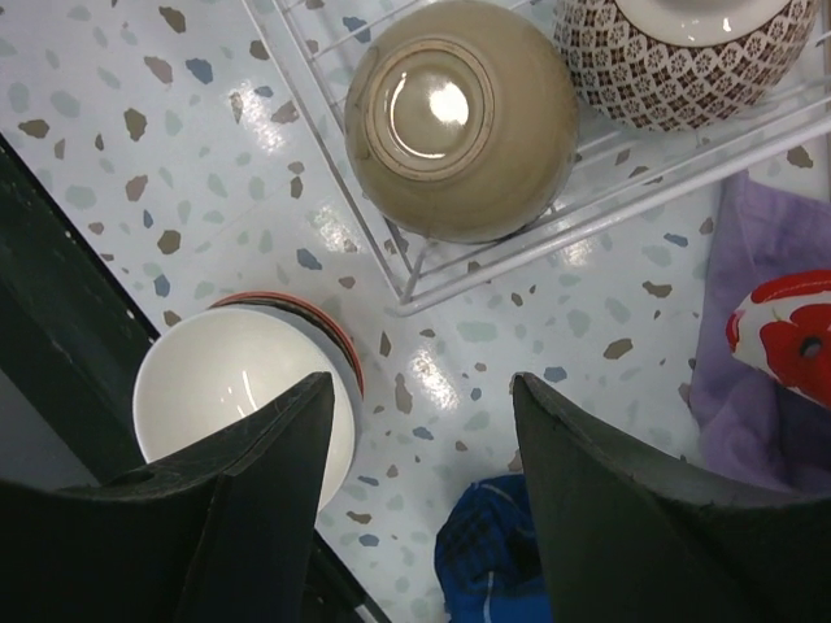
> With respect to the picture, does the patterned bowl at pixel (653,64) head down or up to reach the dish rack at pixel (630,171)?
Down.
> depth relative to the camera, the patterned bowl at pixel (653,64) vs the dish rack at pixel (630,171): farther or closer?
Closer.
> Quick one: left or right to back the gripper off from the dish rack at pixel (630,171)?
Left.
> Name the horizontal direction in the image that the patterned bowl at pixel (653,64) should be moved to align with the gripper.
Left.
